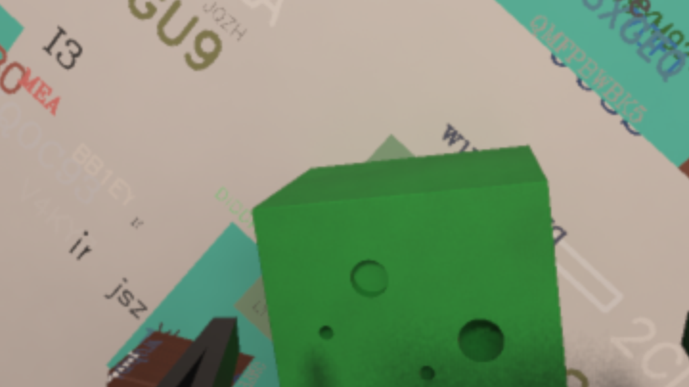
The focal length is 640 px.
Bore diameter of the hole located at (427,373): 0.004 m
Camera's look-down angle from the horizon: 73 degrees
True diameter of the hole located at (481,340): 0.013 m
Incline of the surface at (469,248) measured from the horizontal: 0 degrees
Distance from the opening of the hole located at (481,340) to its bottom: 0.019 m
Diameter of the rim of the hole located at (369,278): 0.011 m
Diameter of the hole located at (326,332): 0.004 m
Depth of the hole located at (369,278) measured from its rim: 0.004 m
